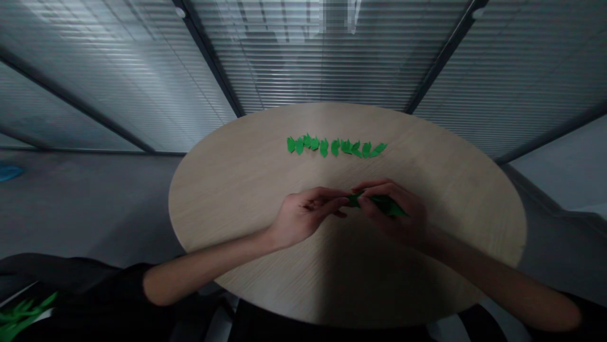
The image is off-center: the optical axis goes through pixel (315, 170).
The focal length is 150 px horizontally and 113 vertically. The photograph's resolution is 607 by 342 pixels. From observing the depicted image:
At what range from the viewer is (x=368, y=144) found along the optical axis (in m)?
0.409

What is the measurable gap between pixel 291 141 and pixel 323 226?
30.3 centimetres

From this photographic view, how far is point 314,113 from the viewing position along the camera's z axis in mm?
635

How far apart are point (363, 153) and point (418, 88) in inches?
33.48

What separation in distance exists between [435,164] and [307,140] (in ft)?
1.210

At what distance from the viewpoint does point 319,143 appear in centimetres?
44.0

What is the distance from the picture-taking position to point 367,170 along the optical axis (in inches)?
15.01

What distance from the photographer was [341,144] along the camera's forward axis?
17.30 inches

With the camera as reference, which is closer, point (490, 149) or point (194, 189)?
point (194, 189)

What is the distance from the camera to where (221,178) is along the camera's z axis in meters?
0.353

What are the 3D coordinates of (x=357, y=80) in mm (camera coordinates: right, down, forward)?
(229, -651, 807)

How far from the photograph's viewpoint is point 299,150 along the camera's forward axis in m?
0.431

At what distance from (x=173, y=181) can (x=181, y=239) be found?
0.609 feet

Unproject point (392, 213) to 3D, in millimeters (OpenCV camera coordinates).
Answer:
(102, 76, 196)

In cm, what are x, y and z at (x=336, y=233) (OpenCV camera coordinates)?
(3.6, 14.7, 26.2)

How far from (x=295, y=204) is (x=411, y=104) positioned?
3.688ft

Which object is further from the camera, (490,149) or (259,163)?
(490,149)

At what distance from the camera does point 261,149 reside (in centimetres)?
43.7

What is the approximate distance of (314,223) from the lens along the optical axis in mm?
199

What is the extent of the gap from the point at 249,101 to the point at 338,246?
3.778ft
